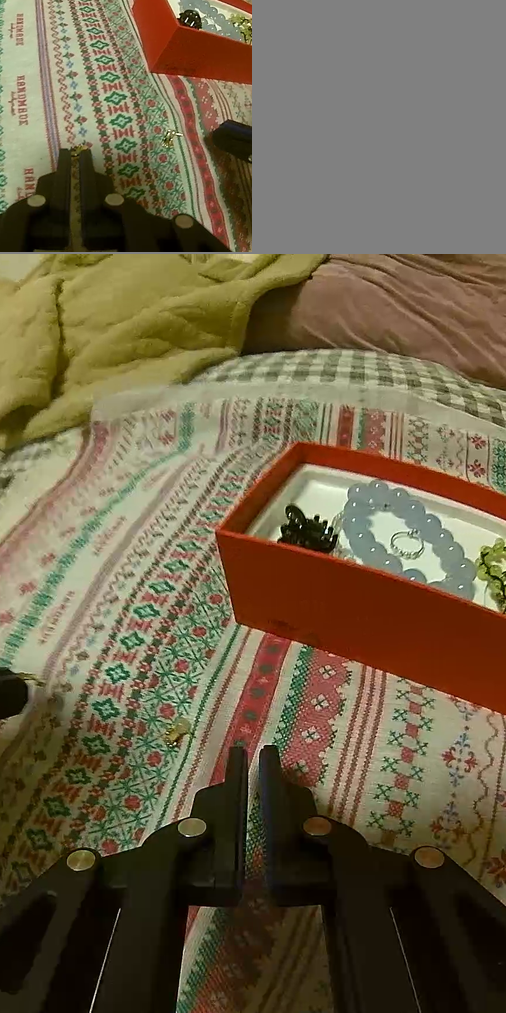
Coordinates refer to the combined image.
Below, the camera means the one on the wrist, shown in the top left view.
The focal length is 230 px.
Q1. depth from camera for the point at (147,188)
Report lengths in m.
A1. 0.156 m.

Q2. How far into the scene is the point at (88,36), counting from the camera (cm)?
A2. Its depth is about 18.6 cm.

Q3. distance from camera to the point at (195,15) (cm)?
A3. Depth: 17.0 cm.

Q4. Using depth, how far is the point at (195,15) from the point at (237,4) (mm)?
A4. I'd say 129 mm.

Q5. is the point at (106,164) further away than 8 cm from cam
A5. Yes

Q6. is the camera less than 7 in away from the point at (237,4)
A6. No

